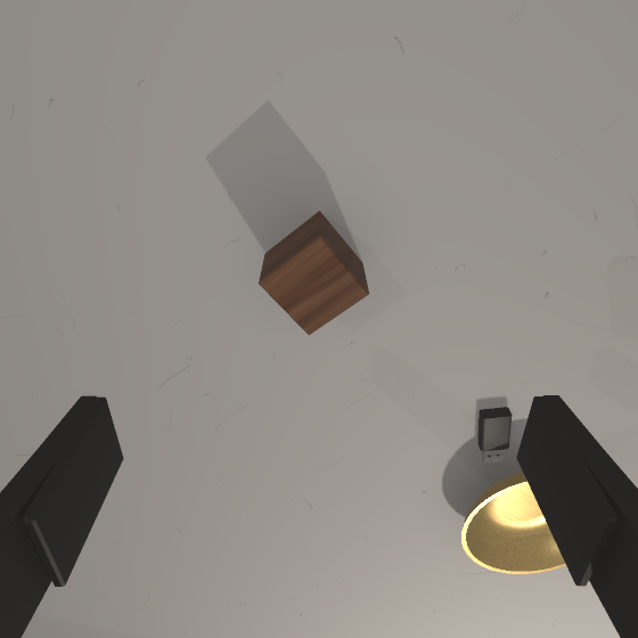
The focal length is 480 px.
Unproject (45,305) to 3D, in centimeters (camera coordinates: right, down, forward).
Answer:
(-14.3, -0.7, 25.1)

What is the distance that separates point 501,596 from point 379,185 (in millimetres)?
358

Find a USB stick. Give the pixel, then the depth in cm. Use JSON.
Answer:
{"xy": [493, 433], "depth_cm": 29.0}

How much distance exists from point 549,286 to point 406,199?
90 millimetres

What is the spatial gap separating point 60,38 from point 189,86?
0.167 ft

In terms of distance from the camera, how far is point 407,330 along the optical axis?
0.261m

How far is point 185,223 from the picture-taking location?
229 millimetres

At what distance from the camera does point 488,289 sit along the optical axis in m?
0.249

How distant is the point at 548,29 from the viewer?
7.47 inches

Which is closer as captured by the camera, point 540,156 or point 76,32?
point 76,32

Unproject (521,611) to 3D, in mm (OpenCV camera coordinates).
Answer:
(170, 246, 406)

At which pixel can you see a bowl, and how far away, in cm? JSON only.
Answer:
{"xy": [509, 530], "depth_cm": 34.2}

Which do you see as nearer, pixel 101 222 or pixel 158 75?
pixel 158 75

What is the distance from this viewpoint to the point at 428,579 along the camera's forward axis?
38.1 cm

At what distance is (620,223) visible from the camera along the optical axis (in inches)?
9.11

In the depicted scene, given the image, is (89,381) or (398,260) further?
(89,381)

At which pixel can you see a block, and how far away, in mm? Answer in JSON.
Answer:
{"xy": [313, 273], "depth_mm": 205}

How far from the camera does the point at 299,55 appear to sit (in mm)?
194

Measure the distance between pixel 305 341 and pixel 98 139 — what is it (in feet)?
0.451

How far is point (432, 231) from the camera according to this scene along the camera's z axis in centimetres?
23.2
